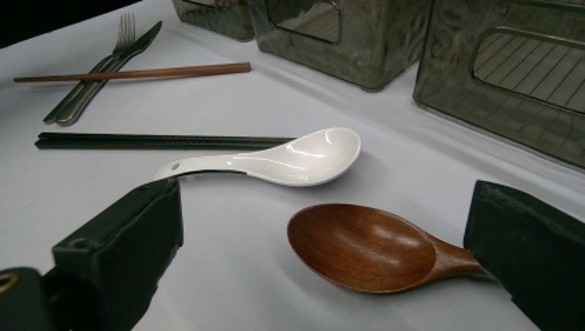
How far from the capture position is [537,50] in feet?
0.784

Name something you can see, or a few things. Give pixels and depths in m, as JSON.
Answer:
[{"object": "white ceramic spoon", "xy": [297, 159], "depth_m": 0.178}, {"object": "knife", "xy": [104, 68], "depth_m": 0.329}, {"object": "dark wooden spoon", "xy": [358, 244], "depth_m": 0.136}]

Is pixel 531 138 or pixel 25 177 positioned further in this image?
pixel 25 177

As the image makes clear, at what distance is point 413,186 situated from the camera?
0.165m

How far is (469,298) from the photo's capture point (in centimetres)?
12.3

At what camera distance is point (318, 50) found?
0.809 feet

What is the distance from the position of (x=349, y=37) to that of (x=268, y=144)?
9.8 centimetres

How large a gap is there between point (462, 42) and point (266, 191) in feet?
0.457

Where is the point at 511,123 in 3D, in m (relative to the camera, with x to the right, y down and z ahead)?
(0.126, -0.024, 0.172)

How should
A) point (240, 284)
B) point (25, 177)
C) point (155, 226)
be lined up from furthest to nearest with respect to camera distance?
point (25, 177), point (240, 284), point (155, 226)

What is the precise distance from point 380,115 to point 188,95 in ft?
0.552

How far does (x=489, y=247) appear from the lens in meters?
0.076

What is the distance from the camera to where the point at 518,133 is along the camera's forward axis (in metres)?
0.172

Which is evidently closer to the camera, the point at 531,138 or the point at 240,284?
the point at 240,284

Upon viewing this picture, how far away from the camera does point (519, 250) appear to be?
6.8cm

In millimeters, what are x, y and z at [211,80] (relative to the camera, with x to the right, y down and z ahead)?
(-76, -80, 282)

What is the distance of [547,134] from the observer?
0.161 metres

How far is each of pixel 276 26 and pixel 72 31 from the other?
1.220ft
